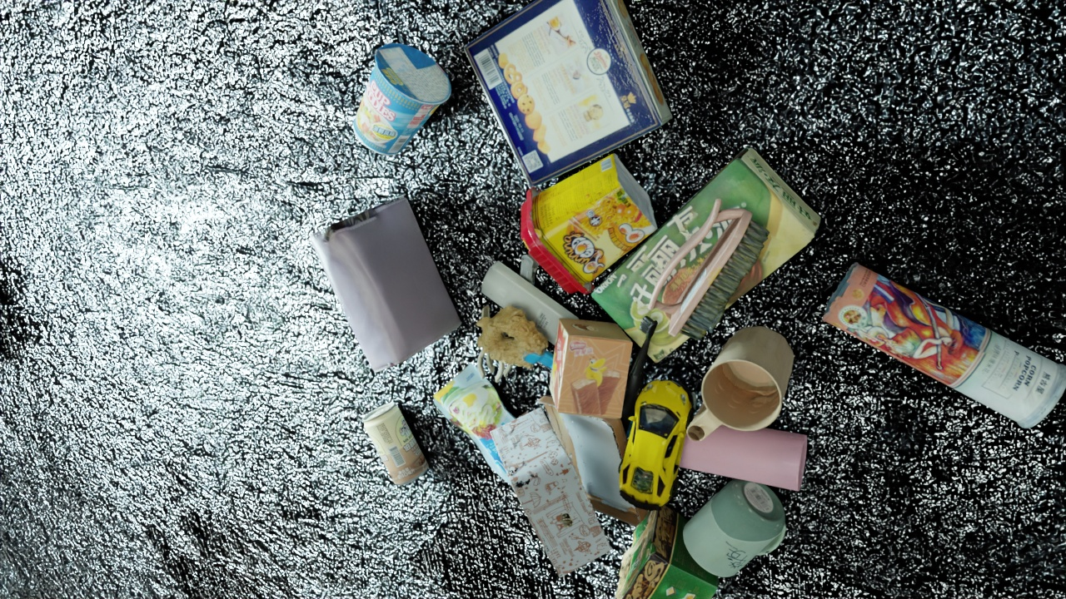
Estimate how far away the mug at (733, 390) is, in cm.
85.7
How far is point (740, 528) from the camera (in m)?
0.897
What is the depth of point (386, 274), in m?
0.959
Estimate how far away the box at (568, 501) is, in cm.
98.3
